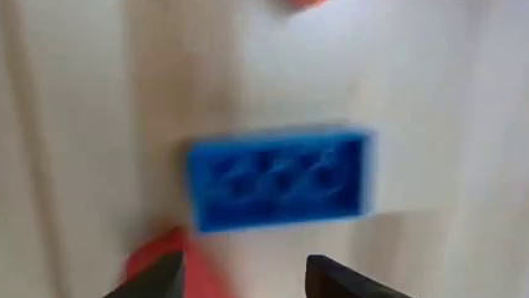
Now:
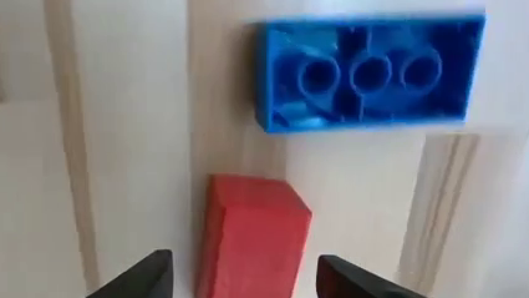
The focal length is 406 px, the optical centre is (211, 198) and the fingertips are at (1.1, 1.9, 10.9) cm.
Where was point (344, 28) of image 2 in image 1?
[256, 148]
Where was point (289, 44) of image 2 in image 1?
[213, 163]
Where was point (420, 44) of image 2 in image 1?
[321, 157]
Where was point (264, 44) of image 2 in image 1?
[193, 164]
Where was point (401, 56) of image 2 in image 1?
[307, 167]
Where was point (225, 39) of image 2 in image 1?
[169, 151]
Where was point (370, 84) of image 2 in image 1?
[284, 188]
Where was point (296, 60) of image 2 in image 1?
[221, 175]
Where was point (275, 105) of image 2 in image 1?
[207, 210]
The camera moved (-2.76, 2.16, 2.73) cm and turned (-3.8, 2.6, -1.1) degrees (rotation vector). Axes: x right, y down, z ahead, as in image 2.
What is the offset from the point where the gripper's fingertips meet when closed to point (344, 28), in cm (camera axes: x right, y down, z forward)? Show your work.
Match in image 1: (256, 148)
Lens distortion: small
Corrected for the turn = (256, 148) rotated by (3.8, -2.6, 1.1) degrees = (239, 121)
Disparity in x = 239 − 344 = -105 px
Pixels from centre = 239 − 211 = 28 px
Depth = (focal length × move right − pixels from centre × move ahead) / disparity = (406 × (-2.76) − 28 × 2.73) / (-105) = (-1120.56 − 76.44) / (-105) = -1197 / (-105) = 11.4 cm
Right of the camera = (x − centre x) × depth / focal length = (344 − 211) × 11.4 / 406 = 3.7 cm
Down from the camera = (y − centre y) × depth / focal length = (28 − 198) × 11.4 / 406 = -4.8 cm
From the fingertips = (right, down, depth) − fingertips = (3.7, -4.8, 11.4) − (1.1, 1.9, 10.9) = (2.6, -6.7, 0.5) cm
Would the fingertips close on that exact spot? no
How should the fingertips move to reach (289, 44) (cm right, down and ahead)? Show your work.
Match in image 1: (213, 163)
Lens distortion: small
Corrected for the turn = (213, 163) rotated by (3.8, -2.6, 1.1) degrees = (195, 136)
Disparity in x = 195 − 289 = -94 px
Pixels from centre = 195 − 211 = -16 px
Depth = (focal length × move right − pixels from centre × move ahead) / disparity = (406 × (-2.76) − (-16) × 2.73) / (-94) = (-1120.56 − (-43.68)) / (-94) = -1076.88 / (-94) = 11.5 cm
Right of the camera = (x − centre x) × depth / focal length = (289 − 211) × 11.5 / 406 = 2.2 cm
Down from the camera = (y − centre y) × depth / focal length = (44 − 198) × 11.5 / 406 = -4.4 cm
From the fingertips = (right, down, depth) − fingertips = (2.2, -4.4, 11.5) − (1.1, 1.9, 10.9) = (1.1, -6.3, 0.6) cm
Would the fingertips close on that exact spot? no
